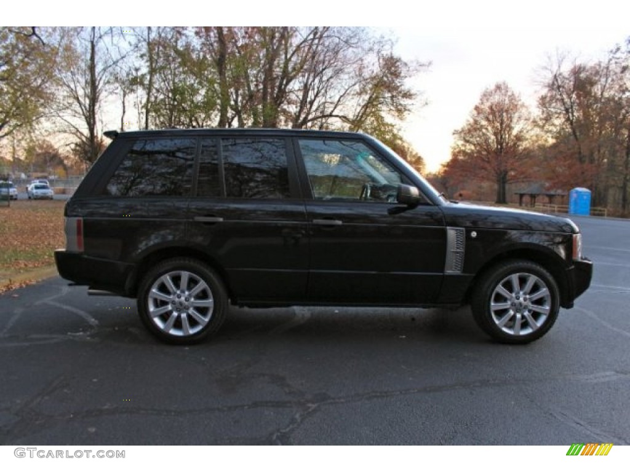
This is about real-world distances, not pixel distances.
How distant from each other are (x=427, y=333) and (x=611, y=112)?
4472 centimetres

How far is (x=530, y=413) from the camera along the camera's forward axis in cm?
291

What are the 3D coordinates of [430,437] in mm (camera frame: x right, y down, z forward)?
(702, 1219, 2611)

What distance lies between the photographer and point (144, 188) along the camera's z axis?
4.06 m

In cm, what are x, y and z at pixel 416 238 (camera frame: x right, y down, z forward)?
(93, 2, 392)

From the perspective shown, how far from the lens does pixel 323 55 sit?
21.1 metres

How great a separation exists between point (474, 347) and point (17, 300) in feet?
18.1

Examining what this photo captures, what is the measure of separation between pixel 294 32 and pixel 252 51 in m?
3.08

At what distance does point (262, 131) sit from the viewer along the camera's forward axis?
163 inches

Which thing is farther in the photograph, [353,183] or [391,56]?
[391,56]

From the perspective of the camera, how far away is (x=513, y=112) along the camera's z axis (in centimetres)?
5744

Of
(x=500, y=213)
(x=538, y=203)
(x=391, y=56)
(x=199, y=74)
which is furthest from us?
(x=538, y=203)

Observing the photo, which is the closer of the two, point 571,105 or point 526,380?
point 526,380

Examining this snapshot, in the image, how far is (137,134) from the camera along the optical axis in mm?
4172

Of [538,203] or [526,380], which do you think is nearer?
[526,380]

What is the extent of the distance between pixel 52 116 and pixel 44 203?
25.8ft

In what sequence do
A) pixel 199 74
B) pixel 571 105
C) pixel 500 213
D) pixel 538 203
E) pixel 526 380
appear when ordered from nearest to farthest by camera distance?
pixel 526 380 → pixel 500 213 → pixel 199 74 → pixel 571 105 → pixel 538 203

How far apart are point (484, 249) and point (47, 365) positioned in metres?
3.88

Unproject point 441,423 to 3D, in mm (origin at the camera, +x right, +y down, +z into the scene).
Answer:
(808, 1201, 2758)

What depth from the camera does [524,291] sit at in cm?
400

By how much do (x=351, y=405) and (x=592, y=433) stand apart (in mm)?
1498

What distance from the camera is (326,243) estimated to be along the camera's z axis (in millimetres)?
3918

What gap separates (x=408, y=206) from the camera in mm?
3926
